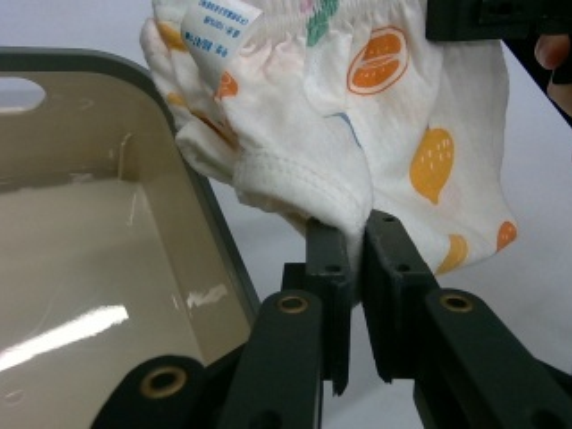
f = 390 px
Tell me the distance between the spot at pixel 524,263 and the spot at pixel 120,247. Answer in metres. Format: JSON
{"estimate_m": 0.375}
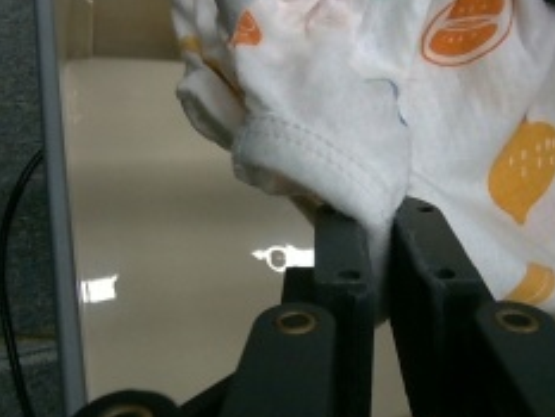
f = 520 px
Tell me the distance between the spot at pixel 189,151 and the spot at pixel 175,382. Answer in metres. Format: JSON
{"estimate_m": 0.109}
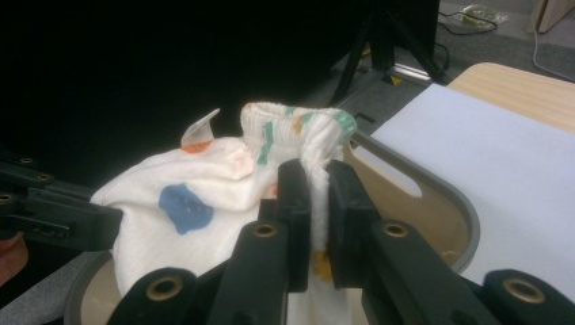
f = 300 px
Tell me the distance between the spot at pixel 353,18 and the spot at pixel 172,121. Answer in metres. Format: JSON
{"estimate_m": 0.975}
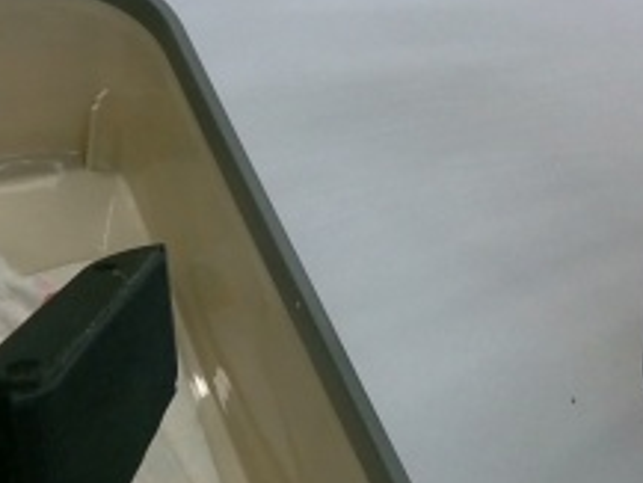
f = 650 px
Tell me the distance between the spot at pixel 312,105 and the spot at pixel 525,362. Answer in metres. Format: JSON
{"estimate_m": 0.165}
